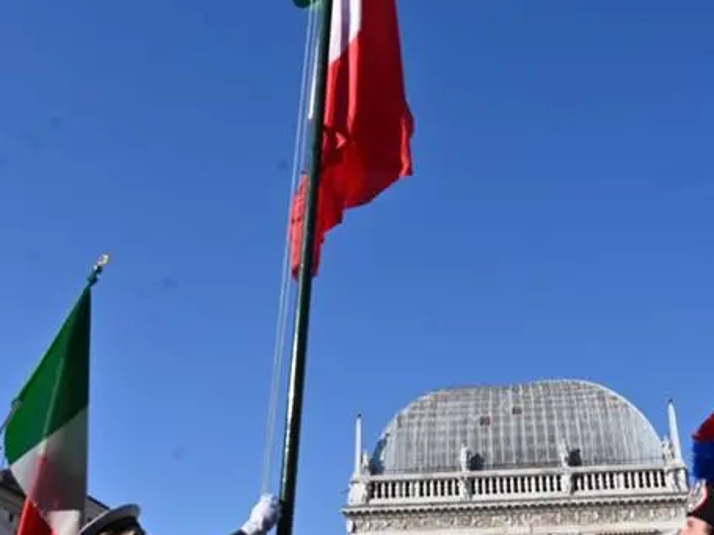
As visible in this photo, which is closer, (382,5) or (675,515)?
(382,5)

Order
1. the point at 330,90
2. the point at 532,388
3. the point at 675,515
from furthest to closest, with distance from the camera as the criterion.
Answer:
1. the point at 532,388
2. the point at 675,515
3. the point at 330,90

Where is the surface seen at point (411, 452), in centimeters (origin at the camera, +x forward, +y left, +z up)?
(4084, -263, -877)

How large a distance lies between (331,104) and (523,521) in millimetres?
33578

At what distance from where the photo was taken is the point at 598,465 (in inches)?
1495

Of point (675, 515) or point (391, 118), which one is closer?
point (391, 118)

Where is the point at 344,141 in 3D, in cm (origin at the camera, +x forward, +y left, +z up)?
(614, 8, 86)

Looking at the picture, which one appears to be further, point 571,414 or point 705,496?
point 571,414

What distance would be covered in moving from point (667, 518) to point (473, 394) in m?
11.8

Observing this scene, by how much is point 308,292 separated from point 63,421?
3354mm

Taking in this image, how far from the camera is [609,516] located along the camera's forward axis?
3592 centimetres

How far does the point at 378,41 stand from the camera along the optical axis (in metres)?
6.34

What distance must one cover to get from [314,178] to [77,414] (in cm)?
340

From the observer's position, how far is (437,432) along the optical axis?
41.5 meters

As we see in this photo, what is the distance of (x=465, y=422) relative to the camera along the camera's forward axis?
41.6m

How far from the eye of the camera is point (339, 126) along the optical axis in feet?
20.0

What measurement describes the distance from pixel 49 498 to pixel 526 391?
37917 millimetres

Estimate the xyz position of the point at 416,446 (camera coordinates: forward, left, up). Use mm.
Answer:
(41026, -2867, -8506)

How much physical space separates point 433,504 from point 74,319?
31.8m

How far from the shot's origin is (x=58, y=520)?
718cm

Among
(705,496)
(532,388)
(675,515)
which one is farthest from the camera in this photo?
(532,388)

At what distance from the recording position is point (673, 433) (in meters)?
37.7

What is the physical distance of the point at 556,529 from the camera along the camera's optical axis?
118 feet
